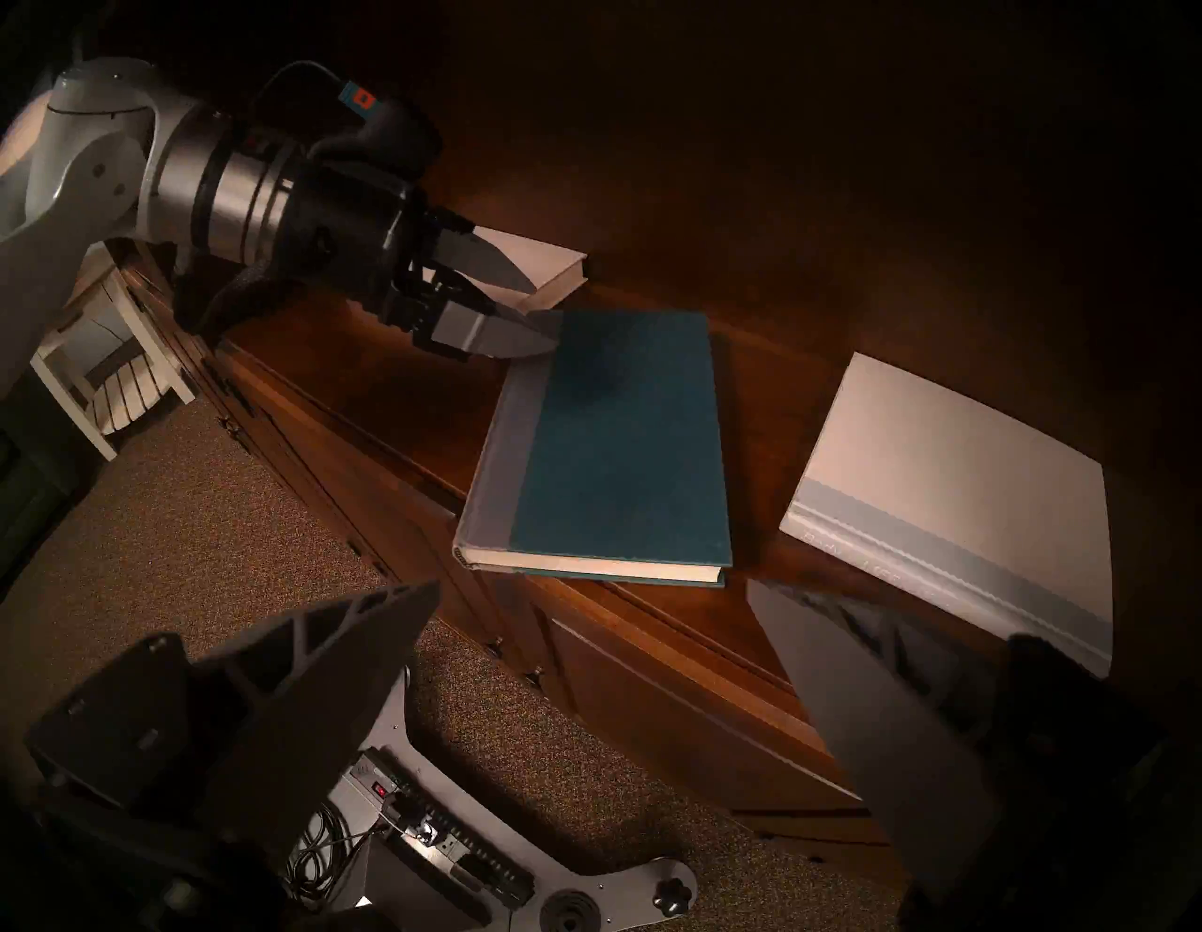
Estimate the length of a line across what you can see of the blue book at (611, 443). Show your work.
True size ~ 15.8 cm
Edge pixels: (488, 436), (721, 450)
Size in the image = sqrt((721 - 488)**2 + (450 - 436)**2) = 233 px
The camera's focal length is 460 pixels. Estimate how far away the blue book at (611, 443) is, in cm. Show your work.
Depth = focal length * true size / size in the image = 460 * 15.8 / 233 = 31.2 cm
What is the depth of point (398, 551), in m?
0.575
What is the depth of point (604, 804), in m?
0.801
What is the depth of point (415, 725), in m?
0.900
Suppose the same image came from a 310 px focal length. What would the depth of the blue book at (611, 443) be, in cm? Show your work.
Depth = focal length * true size / size in the image = 310 * 15.8 / 233 = 21.0 cm
